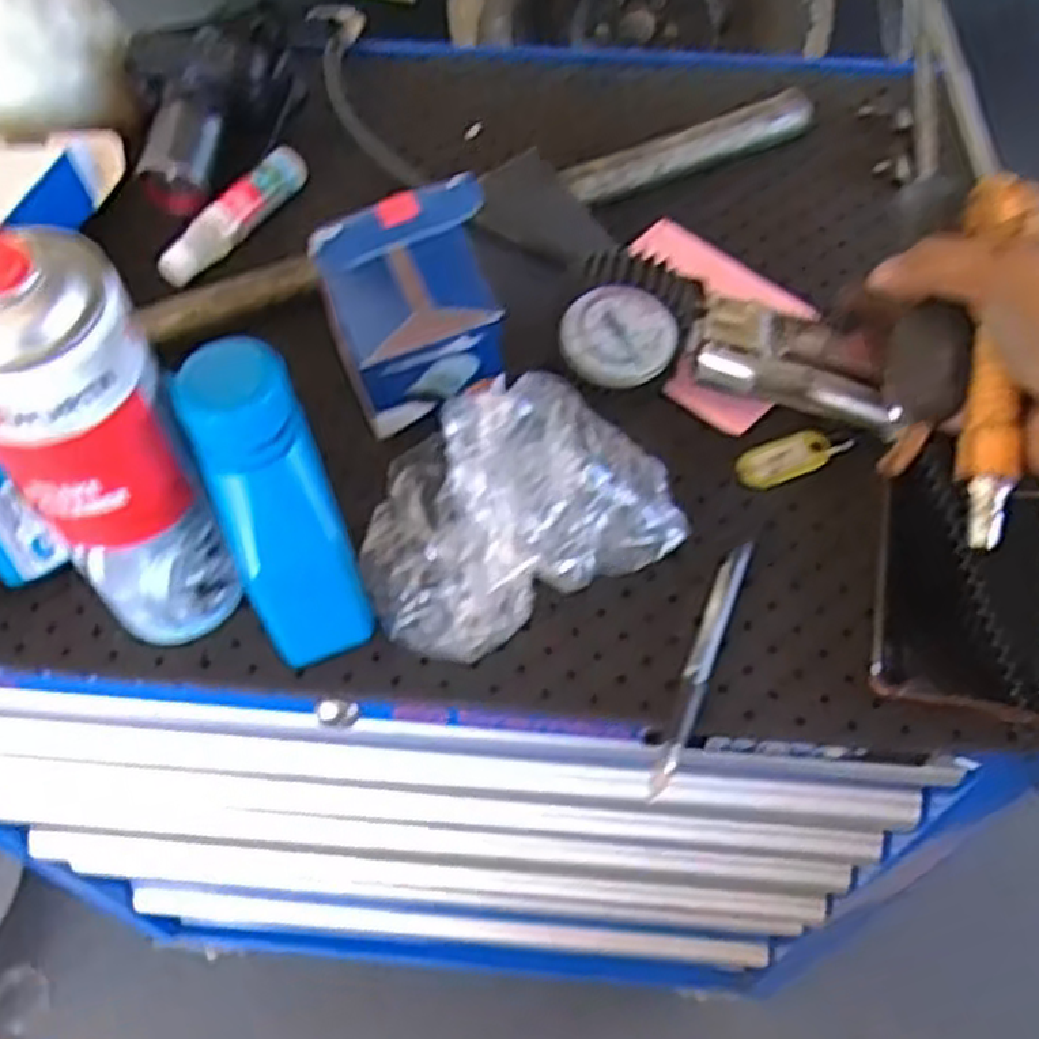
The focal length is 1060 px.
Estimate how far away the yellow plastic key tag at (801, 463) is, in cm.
53.7
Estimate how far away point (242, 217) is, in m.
0.611
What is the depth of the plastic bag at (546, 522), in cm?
47.3
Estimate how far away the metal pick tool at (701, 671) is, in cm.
48.0
